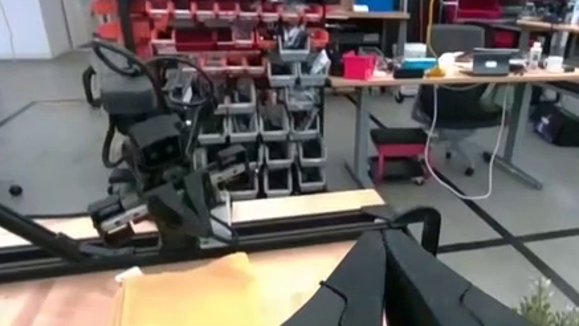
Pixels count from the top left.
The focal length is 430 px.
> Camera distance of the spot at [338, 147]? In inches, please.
Along the camera's viewing axis, the spot at [338, 147] is 125 inches out.
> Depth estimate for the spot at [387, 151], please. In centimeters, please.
In camera coordinates, the spot at [387, 151] has a depth of 267 centimeters.
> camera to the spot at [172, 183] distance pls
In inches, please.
Measured from the camera, the spot at [172, 183] is 19 inches away.
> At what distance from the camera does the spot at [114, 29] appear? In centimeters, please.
The spot at [114, 29] is at a depth of 240 centimeters.
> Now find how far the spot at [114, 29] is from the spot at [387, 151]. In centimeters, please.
The segment joining the spot at [387, 151] and the spot at [114, 29] has a length of 169 centimeters.
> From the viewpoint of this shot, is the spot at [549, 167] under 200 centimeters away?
No
